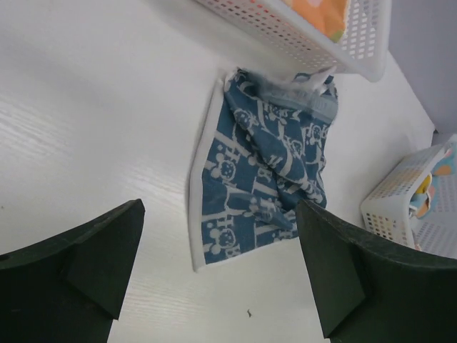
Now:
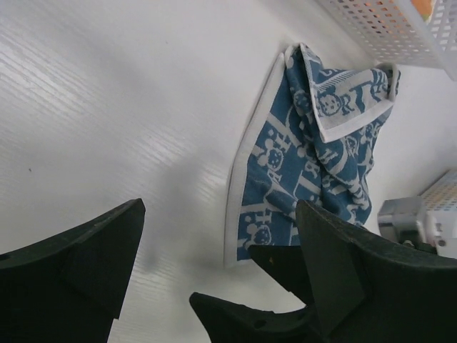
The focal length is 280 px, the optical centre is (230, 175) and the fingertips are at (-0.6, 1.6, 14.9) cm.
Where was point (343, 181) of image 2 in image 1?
[293, 181]
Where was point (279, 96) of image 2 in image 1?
[222, 115]
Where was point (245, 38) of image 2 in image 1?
[183, 70]
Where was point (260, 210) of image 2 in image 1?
[221, 216]
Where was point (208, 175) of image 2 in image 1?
[167, 192]
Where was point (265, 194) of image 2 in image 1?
[224, 202]
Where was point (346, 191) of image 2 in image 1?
[299, 189]
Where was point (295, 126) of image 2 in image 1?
[242, 139]
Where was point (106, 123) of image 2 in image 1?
[67, 159]
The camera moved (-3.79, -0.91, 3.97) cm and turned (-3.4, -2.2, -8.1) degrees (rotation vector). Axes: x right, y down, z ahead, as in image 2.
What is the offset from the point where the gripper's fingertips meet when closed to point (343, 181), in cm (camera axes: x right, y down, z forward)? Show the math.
Same point in image 1: (293, 181)
Lens distortion: small
With the camera's turn undone = (293, 181) rotated by (3.4, 2.2, 8.1) degrees = (304, 174)
Parallax in x = 304 - 343 = -39 px
Pixels from centre = 304 - 230 = 74 px
Depth = (focal length · move right - pixels from centre · move ahead) / parallax = (280 · (-3.79) - 74 · 3.97) / (-39) = (-1061.2 - 293.78) / (-39) = -1354.98 / (-39) = 34.7 cm
Right of the camera = (x - centre x) · depth / focal length = (343 - 230) · 34.7 / 280 = 14.0 cm
Down from the camera = (y - centre y) · depth / focal length = (181 - 175) · 34.7 / 280 = 0.7 cm
From the fingertips = (right, down, depth) - fingertips = (14.0, 0.7, 34.7) - (-0.6, 1.6, 14.9) = (14.6, -0.9, 19.8) cm
Between the fingers? no
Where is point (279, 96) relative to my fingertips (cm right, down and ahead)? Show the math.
Same point in image 1: (222, 115)
Lens distortion: small
With the camera's turn undone = (222, 115) rotated by (3.4, 2.2, 8.1) degrees = (243, 98)
Parallax in x = 243 - 279 = -36 px
Pixels from centre = 243 - 230 = 13 px
Depth = (focal length · move right - pixels from centre · move ahead) / parallax = (280 · (-3.79) - 13 · 3.97) / (-36) = (-1061.2 - 51.61) / (-36) = -1112.81 / (-36) = 30.9 cm
Right of the camera = (x - centre x) · depth / focal length = (279 - 230) · 30.9 / 280 = 5.4 cm
Down from the camera = (y - centre y) · depth / focal length = (96 - 175) · 30.9 / 280 = -8.7 cm
From the fingertips = (right, down, depth) - fingertips = (5.4, -8.7, 30.9) - (-0.6, 1.6, 14.9) = (6.0, -10.3, 16.0) cm
Between the fingers? no
